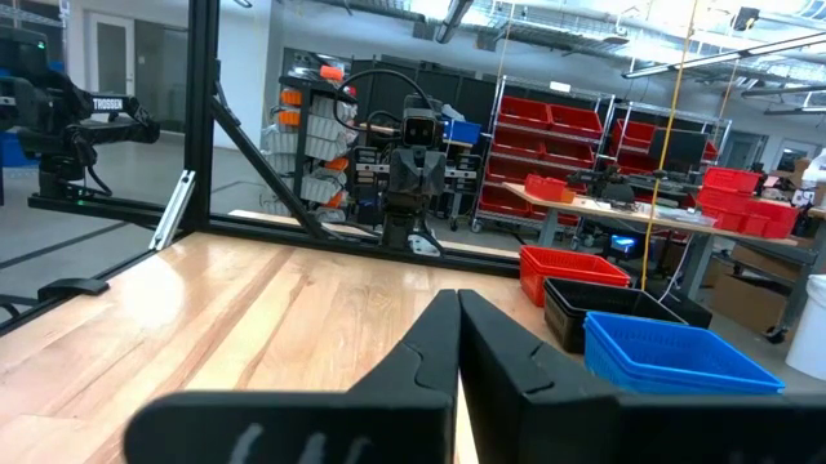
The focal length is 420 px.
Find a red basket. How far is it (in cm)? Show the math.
Location: (543, 270)
Edge pixels: (520, 276), (627, 276)
Size in the image = 627 − 520 = 107 px
Actual size ≈ 16.5 cm
Distance = focal length × actual size ÷ size in the image = 420 × 16.5 ÷ 107 = 64.8 cm
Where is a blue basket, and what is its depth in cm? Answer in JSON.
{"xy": [654, 356], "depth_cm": 48.8}
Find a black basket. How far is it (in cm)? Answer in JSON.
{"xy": [614, 297], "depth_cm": 60.7}
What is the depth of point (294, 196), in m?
0.727
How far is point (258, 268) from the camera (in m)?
0.625
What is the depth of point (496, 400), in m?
0.071
